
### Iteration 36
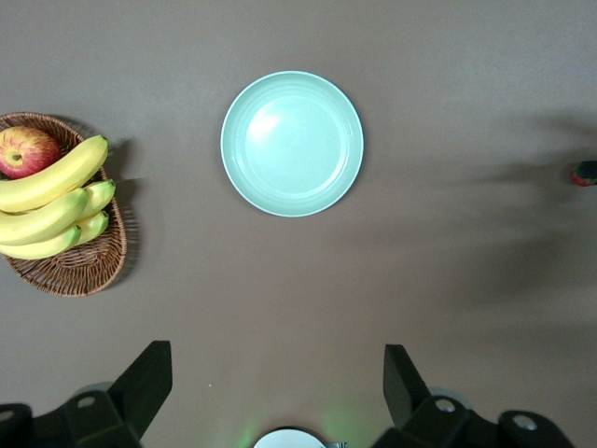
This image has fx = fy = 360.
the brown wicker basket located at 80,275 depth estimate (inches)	23
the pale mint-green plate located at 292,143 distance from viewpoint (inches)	20

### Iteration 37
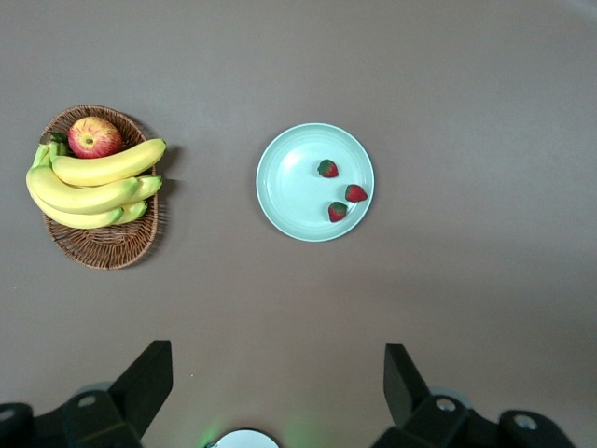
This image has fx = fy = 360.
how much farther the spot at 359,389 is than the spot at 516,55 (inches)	4
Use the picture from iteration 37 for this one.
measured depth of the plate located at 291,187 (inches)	25
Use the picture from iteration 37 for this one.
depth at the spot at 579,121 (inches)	24
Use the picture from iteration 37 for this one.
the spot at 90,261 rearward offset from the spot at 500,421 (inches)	21
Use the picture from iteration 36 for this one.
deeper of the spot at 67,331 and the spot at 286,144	spot at 67,331
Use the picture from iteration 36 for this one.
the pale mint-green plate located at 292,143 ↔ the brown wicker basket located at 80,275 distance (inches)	16
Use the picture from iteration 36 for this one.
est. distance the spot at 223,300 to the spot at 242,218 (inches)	6
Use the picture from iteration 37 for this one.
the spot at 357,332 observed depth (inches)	27
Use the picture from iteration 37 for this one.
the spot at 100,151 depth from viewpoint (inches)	22
